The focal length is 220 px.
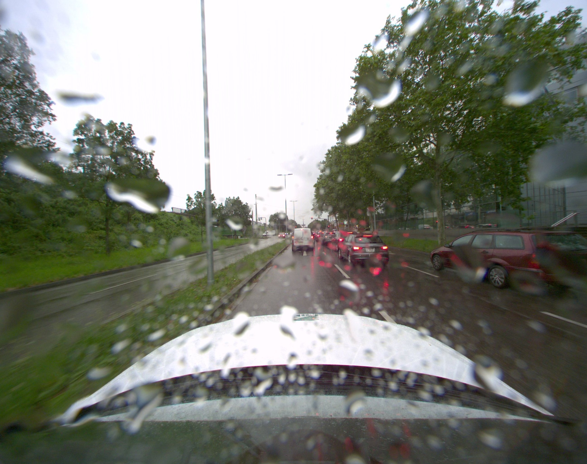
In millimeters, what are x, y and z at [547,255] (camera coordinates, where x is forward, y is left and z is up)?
(4662, -5304, -529)

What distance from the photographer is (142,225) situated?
91.7 feet

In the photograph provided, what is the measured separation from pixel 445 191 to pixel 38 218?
3276 centimetres

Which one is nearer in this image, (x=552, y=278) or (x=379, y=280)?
(x=552, y=278)

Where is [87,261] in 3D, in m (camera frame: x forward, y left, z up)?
(13.36, 12.76, -1.85)

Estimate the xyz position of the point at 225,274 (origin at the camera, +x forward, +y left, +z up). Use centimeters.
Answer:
(716, 235, -140)

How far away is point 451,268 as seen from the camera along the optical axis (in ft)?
25.1

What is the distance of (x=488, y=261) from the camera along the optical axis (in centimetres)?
591

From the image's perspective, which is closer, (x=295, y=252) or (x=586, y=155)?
(x=295, y=252)

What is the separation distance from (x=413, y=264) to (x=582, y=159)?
1644 inches

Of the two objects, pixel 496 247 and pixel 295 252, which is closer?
pixel 496 247

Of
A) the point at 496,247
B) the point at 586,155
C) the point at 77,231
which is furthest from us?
the point at 586,155

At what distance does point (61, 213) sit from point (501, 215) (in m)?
40.8

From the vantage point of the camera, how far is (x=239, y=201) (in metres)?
44.4

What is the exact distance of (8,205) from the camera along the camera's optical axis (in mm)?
15751

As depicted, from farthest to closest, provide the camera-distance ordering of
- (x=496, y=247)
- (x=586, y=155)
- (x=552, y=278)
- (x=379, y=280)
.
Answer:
(x=586, y=155) > (x=379, y=280) > (x=496, y=247) > (x=552, y=278)

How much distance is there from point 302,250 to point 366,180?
792cm

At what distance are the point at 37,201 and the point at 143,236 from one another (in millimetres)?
8216

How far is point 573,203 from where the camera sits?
3109 centimetres

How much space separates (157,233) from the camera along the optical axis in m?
27.4

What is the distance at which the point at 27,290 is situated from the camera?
7630 millimetres

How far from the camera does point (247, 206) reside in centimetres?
4475

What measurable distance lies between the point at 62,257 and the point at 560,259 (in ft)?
76.4
